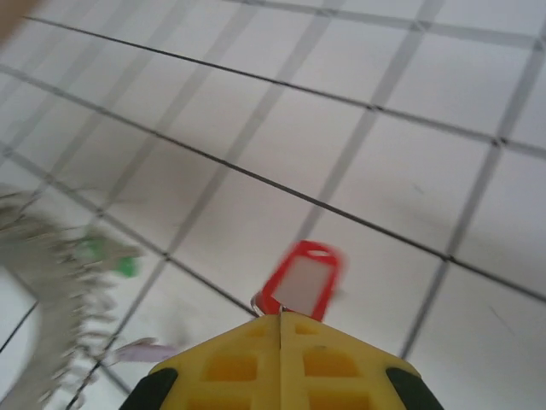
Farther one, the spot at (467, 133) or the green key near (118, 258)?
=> That's the green key near (118, 258).
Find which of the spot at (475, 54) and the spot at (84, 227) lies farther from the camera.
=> The spot at (84, 227), I'd say.
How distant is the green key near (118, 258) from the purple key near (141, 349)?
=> 8.7 cm
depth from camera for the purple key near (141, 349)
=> Somewhere near 26.6 cm.
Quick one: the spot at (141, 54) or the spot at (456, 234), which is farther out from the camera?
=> The spot at (141, 54) is the farther one.
